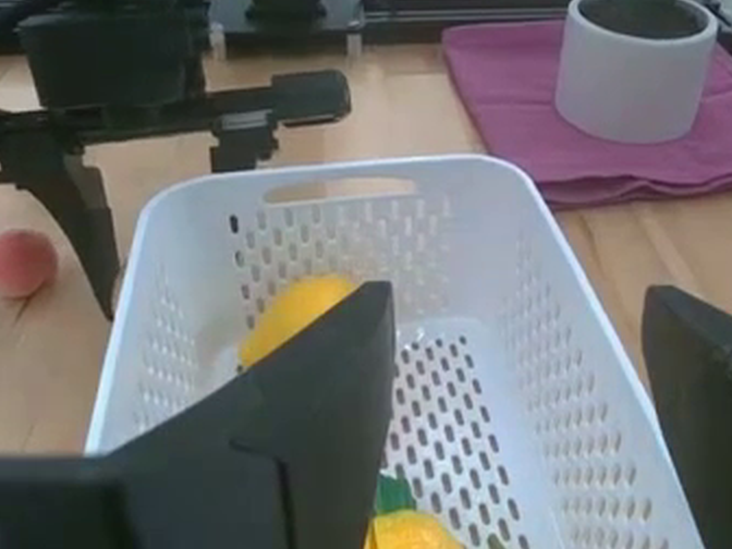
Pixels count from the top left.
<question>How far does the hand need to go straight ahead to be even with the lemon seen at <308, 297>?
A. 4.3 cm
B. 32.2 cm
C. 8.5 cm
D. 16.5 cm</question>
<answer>D.</answer>
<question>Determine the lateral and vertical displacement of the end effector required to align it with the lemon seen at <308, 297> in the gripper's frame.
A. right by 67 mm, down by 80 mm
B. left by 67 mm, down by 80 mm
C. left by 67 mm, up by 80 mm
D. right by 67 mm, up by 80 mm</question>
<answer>B.</answer>
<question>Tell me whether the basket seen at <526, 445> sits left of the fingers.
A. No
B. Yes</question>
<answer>A.</answer>
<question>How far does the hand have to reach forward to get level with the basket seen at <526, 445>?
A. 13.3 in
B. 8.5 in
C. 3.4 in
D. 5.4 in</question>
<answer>D.</answer>
